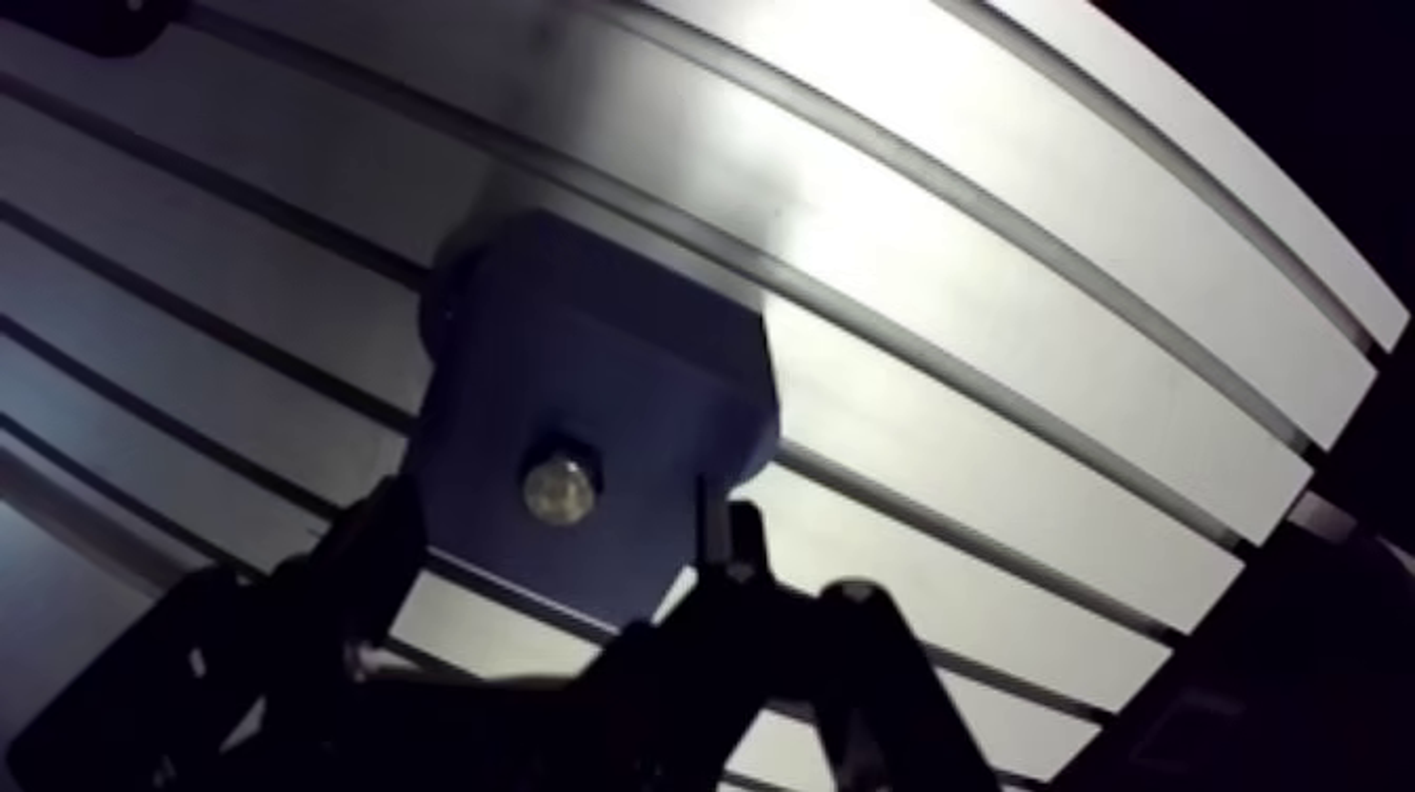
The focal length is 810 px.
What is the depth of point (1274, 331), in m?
0.237
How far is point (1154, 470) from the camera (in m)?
0.261
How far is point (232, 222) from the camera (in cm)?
23.1
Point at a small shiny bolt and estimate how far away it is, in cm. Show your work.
Location: (556, 487)
Endpoints: (534, 465), (583, 514)
Apparent span = sqrt((583 - 534)^2 + (514 - 465)^2) = 69 px
Real span: about 1.6 cm
Distance = focal length * real span / apparent span = 810 * 1.6 / 69 = 18.8 cm
